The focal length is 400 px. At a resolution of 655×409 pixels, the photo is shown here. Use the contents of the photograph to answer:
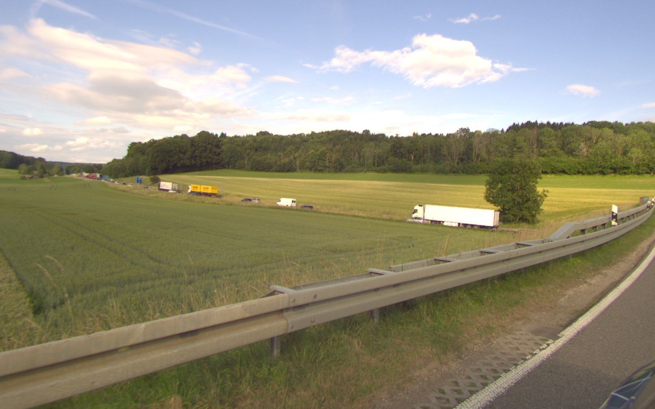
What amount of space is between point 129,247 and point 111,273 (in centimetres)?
1093

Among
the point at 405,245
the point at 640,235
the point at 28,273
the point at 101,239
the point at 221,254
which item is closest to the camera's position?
the point at 640,235

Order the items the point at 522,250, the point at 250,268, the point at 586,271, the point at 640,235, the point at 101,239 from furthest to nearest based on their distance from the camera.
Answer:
the point at 101,239 → the point at 250,268 → the point at 640,235 → the point at 586,271 → the point at 522,250

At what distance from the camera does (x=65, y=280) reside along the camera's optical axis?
2202 cm

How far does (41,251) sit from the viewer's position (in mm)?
29418

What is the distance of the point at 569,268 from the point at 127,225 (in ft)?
164

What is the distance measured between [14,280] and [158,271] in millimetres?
8149

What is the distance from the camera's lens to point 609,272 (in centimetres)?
835

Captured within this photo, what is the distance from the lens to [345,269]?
3010 cm

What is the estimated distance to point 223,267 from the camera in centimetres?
2877

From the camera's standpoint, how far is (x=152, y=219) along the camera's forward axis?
58171mm

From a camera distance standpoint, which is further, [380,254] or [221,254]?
[380,254]

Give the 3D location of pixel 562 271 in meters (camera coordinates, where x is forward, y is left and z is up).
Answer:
(7.83, -4.33, -1.18)

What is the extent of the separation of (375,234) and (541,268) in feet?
160

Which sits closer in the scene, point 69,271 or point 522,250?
point 522,250

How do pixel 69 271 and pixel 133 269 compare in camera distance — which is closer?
pixel 69 271

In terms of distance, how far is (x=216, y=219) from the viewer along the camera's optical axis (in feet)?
208

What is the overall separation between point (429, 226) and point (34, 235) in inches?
2181

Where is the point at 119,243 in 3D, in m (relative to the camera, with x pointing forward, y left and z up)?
(36.06, 19.15, -3.46)

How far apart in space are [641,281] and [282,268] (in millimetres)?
24775

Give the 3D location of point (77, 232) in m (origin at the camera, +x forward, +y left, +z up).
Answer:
(39.03, 25.09, -2.72)

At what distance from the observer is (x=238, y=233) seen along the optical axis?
4914 cm

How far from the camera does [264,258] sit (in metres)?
32.4
